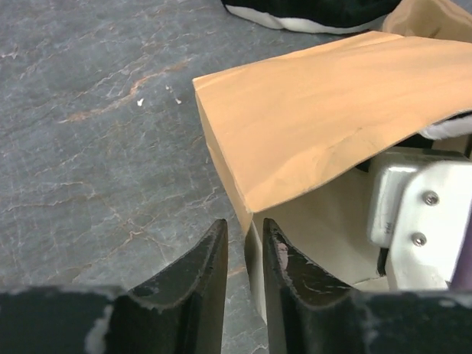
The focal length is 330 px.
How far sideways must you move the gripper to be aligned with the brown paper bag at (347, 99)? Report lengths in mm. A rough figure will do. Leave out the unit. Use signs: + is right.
49
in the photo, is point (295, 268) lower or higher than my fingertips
lower
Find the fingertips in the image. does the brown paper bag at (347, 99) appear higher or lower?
higher
